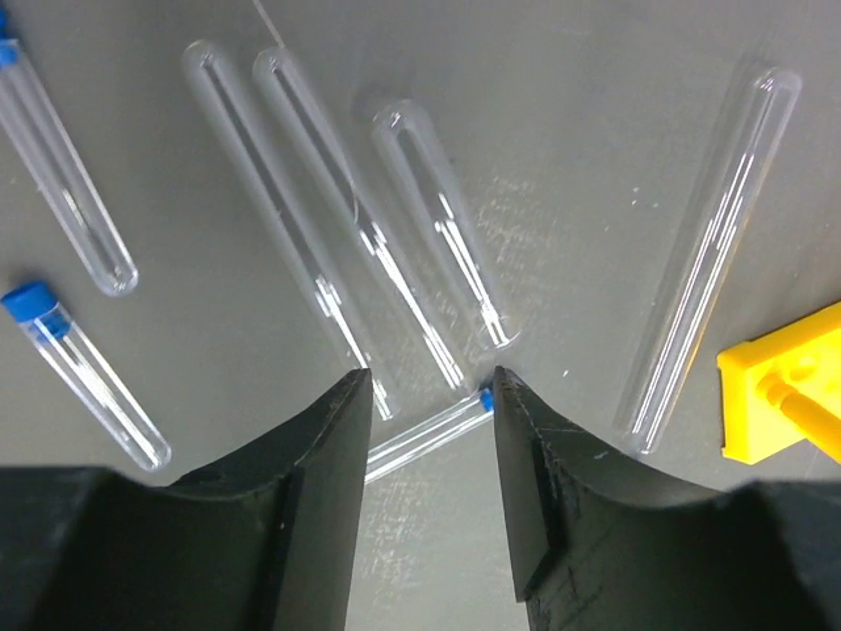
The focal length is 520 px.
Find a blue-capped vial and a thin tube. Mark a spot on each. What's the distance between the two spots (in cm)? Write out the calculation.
Blue-capped vial: pixel (33, 305), depth: about 16.4 cm
Thin tube: pixel (224, 97), depth: about 15.8 cm
Offset across the image: about 9.1 cm
Depth offset = 16.4 - 15.8 = 0.6 cm
Straight-line distance = sqrt(offset across the image^2 + depth offset^2) = sqrt(9.1^2 + 0.6^2) = 9.1 cm
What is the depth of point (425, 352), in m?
0.218
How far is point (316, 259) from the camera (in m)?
0.189
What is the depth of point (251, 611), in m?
0.063
